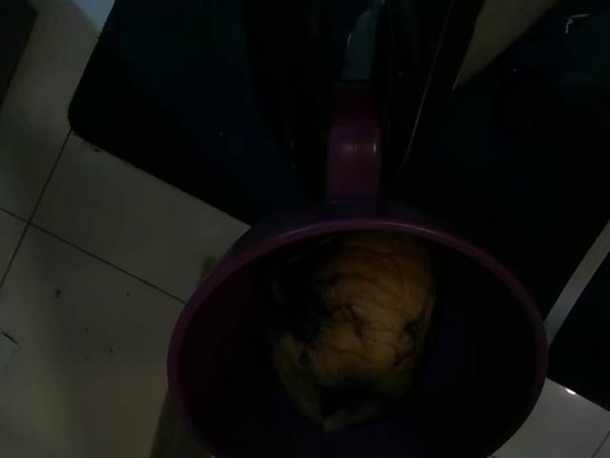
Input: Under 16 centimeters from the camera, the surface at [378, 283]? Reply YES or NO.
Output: YES
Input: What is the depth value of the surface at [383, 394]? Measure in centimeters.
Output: I'd say 12.3 centimeters.
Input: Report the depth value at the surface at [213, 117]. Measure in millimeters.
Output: The depth is 574 millimeters.
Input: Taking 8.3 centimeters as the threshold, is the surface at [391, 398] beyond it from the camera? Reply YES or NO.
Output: YES
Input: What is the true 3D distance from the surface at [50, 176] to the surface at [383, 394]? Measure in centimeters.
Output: ~63.4 centimeters
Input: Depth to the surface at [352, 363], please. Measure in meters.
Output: 0.119 meters from the camera.
